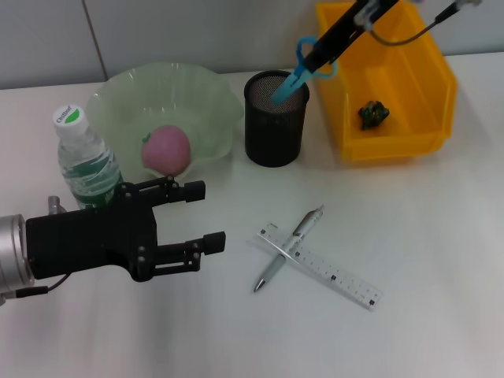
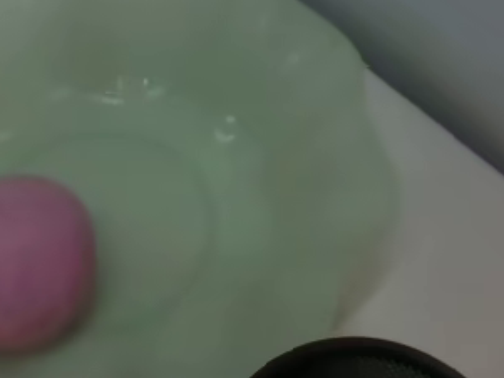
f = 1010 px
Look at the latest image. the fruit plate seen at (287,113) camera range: 40.3cm
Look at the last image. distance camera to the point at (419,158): 43.2cm
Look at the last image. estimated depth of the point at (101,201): 40.7cm
